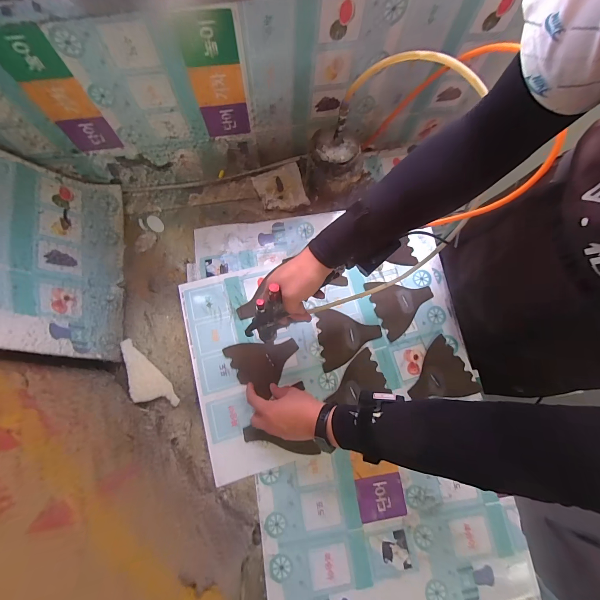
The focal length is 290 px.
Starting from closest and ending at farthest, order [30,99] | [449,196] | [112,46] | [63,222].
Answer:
[449,196] < [112,46] < [30,99] < [63,222]

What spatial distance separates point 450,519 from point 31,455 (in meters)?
0.648

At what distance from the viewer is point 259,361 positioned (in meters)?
0.563

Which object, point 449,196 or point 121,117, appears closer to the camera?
point 449,196

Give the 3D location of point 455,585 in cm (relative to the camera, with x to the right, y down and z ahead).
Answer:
(26.6, 48.9, 49.6)

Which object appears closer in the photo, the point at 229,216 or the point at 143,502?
the point at 143,502

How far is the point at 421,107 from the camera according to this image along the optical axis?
1.954 ft

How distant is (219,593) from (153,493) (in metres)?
0.148

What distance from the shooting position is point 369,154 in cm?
67.9

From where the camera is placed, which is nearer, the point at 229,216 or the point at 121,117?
the point at 121,117

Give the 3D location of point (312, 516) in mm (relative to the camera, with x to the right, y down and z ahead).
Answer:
(23, 384, 513)

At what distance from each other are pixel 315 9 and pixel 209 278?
45.7 cm

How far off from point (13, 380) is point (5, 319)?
88 millimetres

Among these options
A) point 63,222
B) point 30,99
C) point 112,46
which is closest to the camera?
point 112,46

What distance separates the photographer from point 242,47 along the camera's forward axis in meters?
0.437

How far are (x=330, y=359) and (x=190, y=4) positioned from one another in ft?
1.883

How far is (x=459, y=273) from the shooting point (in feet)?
1.709

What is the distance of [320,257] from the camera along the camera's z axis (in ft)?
1.248

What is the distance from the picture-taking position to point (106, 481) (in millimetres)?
366

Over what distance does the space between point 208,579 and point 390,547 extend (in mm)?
325

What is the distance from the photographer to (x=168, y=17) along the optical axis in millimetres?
385

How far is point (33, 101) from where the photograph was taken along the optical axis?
0.457 meters

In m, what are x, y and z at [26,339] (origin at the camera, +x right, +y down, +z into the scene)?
(-0.389, 0.056, 0.412)
